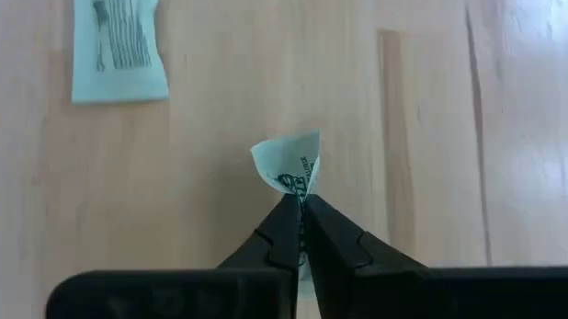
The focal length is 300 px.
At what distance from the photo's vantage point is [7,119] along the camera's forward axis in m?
0.11

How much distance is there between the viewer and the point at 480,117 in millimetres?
132

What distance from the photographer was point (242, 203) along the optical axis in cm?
11.6

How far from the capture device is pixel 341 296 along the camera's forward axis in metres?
0.07

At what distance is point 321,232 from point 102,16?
0.11 m

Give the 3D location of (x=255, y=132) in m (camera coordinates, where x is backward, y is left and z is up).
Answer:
(-0.119, 0.011, 0.011)

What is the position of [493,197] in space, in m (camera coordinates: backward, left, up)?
(-0.130, -0.091, -0.016)

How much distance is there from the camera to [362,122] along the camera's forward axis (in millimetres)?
125

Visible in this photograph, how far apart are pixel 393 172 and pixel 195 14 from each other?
0.341 ft

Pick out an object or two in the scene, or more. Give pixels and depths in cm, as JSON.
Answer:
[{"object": "flat packet", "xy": [117, 45], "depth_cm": 11.2}]

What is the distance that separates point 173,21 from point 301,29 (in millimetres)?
52

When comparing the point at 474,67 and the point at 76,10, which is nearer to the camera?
the point at 76,10

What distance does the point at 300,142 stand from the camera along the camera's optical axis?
0.11m

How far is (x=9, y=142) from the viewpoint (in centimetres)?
10.7

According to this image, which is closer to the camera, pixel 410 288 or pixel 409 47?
pixel 410 288

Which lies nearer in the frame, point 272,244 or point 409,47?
point 272,244

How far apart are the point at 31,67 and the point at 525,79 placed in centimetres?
20.8

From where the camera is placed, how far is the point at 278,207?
0.09 metres
